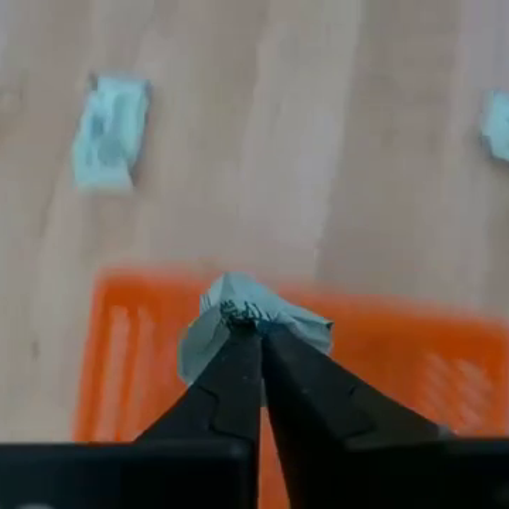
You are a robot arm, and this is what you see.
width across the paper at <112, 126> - 3.3 cm
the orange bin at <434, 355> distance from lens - 19.4 cm
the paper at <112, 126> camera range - 23.1 cm
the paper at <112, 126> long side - 5.8 cm
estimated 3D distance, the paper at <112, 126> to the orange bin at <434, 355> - 18.5 cm
